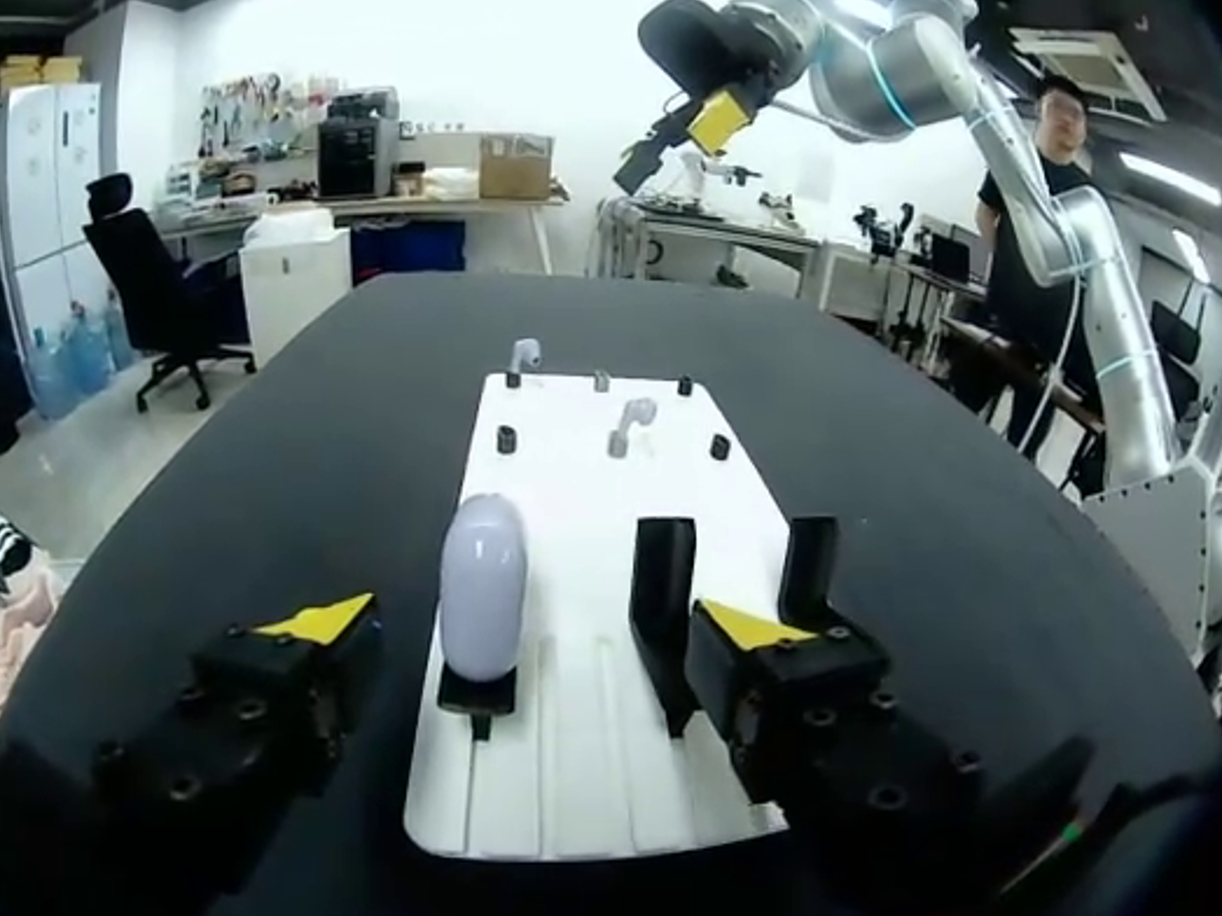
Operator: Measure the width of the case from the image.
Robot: 2.2 cm.
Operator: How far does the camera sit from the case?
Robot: 11.8 cm.
